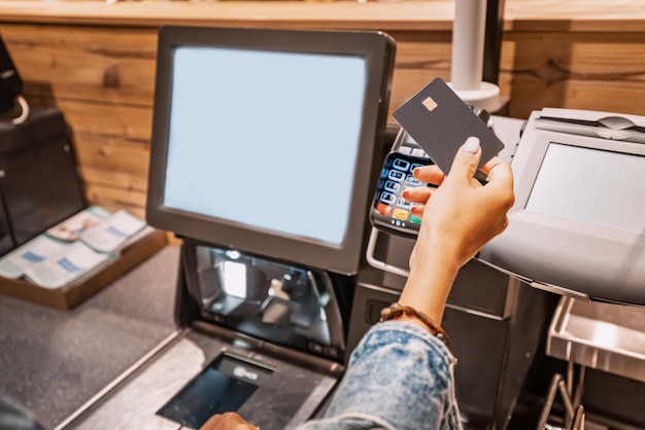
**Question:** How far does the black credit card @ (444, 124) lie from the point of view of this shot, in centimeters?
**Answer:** 85.5 centimeters

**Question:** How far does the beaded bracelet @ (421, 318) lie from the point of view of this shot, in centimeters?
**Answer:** 75.3 centimeters

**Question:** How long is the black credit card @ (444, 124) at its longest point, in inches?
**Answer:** 3.7 inches

